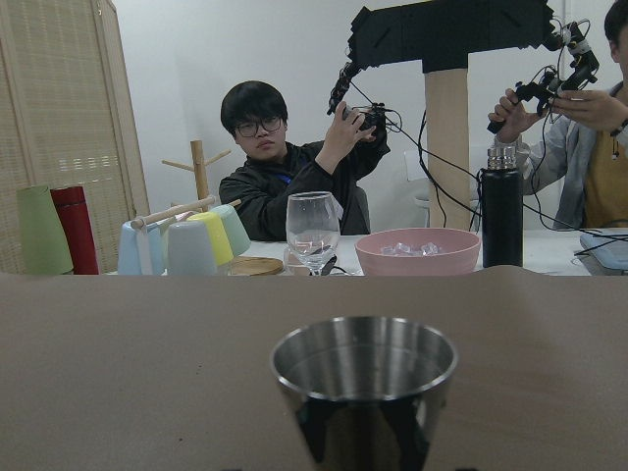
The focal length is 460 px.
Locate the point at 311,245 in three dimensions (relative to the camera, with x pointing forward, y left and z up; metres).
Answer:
(0.628, 0.004, -0.011)

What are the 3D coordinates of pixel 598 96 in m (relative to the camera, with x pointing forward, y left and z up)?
(1.018, -0.635, 0.317)

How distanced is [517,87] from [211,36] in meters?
1.89

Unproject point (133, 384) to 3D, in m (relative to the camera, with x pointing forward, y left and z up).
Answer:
(0.346, 0.137, -0.111)

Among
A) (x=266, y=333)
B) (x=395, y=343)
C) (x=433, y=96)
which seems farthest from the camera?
(x=433, y=96)

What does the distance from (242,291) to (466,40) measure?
0.79 m

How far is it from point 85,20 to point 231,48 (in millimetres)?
899

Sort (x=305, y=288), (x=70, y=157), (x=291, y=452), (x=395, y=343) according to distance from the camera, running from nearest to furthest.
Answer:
(x=395, y=343) → (x=291, y=452) → (x=305, y=288) → (x=70, y=157)

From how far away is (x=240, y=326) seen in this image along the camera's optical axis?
1.430ft

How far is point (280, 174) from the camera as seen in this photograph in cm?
147.5

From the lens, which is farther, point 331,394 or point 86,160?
point 86,160

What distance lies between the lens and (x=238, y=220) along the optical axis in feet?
2.77

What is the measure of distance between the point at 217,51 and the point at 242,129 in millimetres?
1336

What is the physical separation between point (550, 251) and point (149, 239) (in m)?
0.78

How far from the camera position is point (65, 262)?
2.567 feet

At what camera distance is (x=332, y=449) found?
105 millimetres

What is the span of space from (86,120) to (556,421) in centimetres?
184.8

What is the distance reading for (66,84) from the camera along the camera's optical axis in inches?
64.09

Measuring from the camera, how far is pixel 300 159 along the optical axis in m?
1.51

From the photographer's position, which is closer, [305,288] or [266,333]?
[266,333]

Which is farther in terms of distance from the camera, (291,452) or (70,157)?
(70,157)

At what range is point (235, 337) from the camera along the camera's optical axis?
41.1 centimetres

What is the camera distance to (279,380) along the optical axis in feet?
0.35
